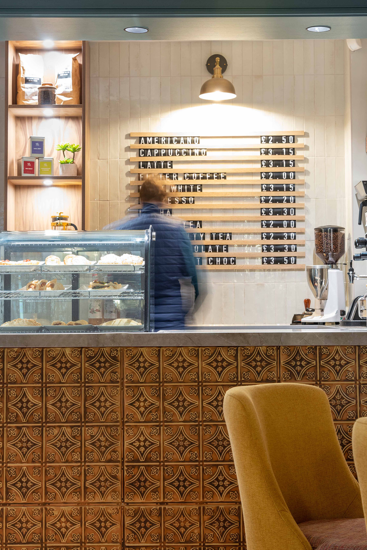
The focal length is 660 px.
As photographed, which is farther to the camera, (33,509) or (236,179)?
(236,179)

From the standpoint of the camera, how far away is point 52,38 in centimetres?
321

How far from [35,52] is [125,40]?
202 centimetres

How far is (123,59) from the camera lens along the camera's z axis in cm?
534

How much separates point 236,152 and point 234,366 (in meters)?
2.93

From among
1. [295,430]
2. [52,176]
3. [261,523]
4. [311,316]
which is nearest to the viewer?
[261,523]

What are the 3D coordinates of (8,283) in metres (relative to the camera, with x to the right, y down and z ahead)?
(-0.78, 0.04, 2.93)

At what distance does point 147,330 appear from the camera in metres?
2.80

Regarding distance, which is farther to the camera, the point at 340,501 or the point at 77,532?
the point at 77,532

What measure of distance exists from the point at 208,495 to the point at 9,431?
0.86 m

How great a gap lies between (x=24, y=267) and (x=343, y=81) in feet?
11.6

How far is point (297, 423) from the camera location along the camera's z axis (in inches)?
83.3

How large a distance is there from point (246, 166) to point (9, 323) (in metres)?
2.97

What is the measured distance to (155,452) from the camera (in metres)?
2.75

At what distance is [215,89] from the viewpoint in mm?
4870

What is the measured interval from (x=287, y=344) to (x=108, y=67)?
342cm

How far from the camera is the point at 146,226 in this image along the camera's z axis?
3.55m

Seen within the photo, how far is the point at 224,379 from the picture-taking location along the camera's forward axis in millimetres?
2761

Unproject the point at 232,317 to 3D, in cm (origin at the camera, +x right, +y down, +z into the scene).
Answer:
(39, 34, 534)

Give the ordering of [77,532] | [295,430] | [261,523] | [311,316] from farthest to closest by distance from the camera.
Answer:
[311,316]
[77,532]
[295,430]
[261,523]

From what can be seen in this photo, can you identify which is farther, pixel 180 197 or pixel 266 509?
pixel 180 197

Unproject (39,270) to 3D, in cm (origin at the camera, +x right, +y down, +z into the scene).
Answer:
(-64, -2, 293)

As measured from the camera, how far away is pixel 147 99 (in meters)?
5.35
